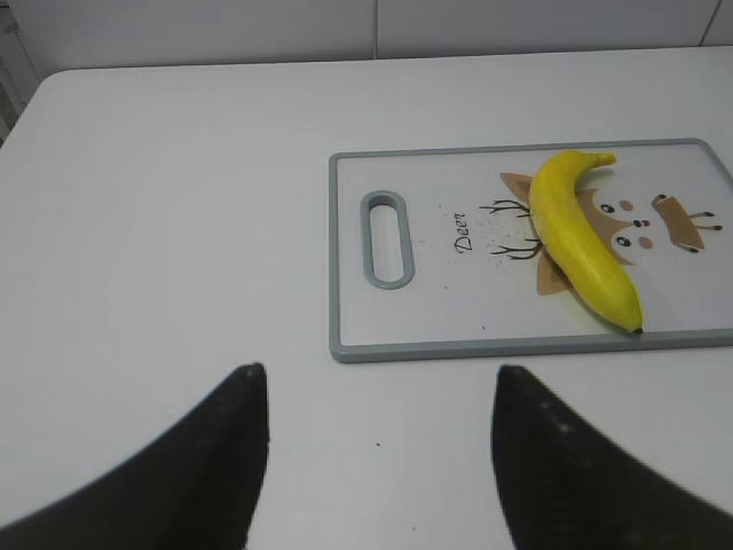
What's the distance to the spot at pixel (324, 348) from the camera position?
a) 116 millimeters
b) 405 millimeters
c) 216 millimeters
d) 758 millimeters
b) 405 millimeters
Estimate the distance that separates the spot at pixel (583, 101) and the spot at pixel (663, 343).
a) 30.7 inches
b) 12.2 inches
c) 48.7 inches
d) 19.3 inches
b) 12.2 inches
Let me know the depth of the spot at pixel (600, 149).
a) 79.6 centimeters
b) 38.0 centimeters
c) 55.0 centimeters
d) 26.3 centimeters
c) 55.0 centimeters
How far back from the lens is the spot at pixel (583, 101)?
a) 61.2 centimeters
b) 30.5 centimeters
a) 61.2 centimeters
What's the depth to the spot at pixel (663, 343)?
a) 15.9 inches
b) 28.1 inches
a) 15.9 inches
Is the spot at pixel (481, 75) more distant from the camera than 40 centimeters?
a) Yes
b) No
a) Yes
